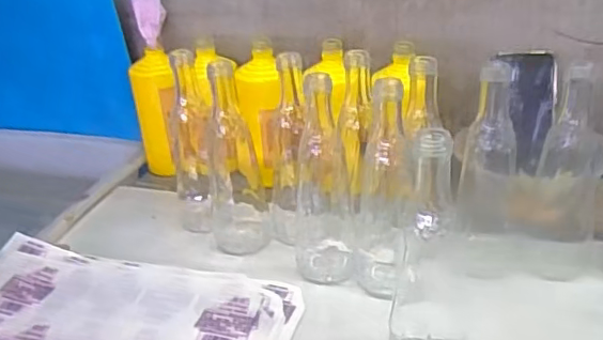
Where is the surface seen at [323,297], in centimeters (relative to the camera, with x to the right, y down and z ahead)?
(2.2, 12.9, 61.5)

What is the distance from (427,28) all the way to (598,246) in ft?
1.082

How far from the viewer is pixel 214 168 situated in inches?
26.95

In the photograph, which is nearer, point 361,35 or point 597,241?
point 597,241

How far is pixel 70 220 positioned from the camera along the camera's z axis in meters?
0.778

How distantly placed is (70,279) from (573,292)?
0.521 meters

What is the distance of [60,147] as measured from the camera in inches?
44.56

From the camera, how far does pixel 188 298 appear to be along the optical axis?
2.043 ft

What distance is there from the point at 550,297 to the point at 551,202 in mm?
102

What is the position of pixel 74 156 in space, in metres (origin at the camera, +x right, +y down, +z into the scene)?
(-0.423, -0.025, 1.135)

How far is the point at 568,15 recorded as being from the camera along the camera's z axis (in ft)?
2.315

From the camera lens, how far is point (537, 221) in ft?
2.060

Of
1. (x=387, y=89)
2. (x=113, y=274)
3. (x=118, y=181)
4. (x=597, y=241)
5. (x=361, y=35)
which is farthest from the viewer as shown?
(x=118, y=181)

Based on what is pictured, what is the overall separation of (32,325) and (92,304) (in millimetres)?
58

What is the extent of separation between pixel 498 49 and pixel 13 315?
627 millimetres

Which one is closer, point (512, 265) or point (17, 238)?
point (512, 265)

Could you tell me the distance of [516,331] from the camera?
0.548 meters

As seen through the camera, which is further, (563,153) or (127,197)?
(127,197)

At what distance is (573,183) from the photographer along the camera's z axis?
61.8 centimetres

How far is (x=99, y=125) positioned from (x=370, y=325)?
0.699m

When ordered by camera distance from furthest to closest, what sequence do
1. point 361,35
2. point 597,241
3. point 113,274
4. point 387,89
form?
point 361,35
point 113,274
point 597,241
point 387,89

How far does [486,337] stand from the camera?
0.540 meters

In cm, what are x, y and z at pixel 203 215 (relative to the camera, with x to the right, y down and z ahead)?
(-11.8, 5.5, 73.6)
